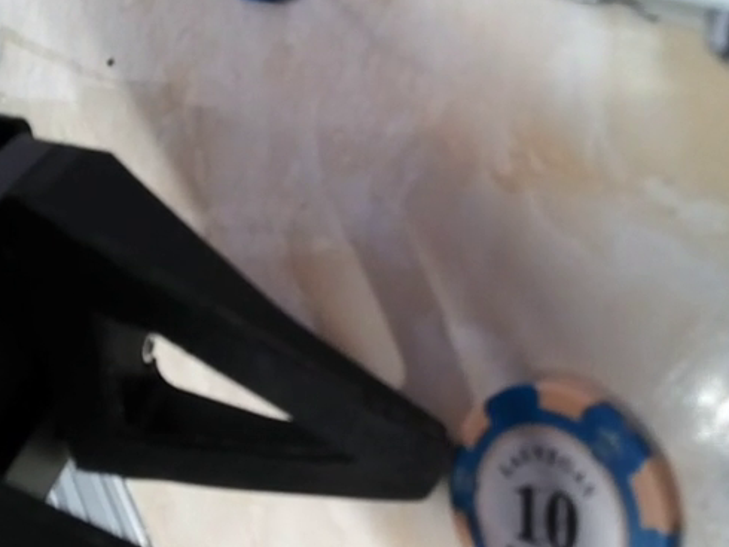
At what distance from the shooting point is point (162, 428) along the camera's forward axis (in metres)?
0.142

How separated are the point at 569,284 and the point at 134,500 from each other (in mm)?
190

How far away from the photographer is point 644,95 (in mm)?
93

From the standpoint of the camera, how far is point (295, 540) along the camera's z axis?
6.52 inches

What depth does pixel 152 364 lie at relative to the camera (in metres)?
0.149

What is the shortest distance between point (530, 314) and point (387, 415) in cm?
2.7

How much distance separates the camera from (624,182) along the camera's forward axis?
9.7cm

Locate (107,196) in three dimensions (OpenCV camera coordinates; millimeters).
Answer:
(-41, -12, 119)

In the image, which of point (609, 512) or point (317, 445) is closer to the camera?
point (609, 512)

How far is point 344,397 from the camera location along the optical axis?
0.381 ft

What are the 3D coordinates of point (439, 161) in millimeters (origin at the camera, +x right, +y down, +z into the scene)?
(12, -18, 124)

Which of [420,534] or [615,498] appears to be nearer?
[615,498]

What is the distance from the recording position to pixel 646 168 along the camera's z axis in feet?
0.309

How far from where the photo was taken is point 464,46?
11.7cm

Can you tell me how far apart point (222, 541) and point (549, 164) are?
0.456 feet

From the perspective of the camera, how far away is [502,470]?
114 millimetres

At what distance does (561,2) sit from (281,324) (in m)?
0.064

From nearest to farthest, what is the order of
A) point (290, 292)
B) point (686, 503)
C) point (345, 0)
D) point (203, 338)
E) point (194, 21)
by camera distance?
point (686, 503), point (203, 338), point (345, 0), point (290, 292), point (194, 21)

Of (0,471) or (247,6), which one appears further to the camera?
(247,6)

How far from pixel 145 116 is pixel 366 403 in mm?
136

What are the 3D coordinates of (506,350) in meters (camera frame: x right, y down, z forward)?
(0.022, 0.012, 0.114)

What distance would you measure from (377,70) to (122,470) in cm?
9.3

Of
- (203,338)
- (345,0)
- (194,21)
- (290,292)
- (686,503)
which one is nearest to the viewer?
(686,503)
